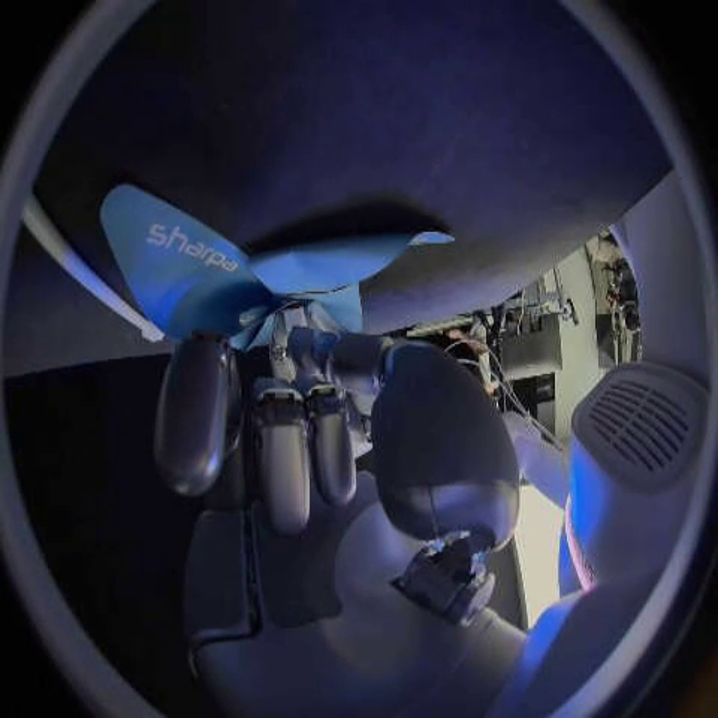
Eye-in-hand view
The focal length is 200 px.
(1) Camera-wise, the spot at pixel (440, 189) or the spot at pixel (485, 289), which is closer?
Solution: The spot at pixel (440, 189).
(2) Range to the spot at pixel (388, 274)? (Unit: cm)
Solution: 19.9 cm.
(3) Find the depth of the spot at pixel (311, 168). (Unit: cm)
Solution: 6.7 cm.
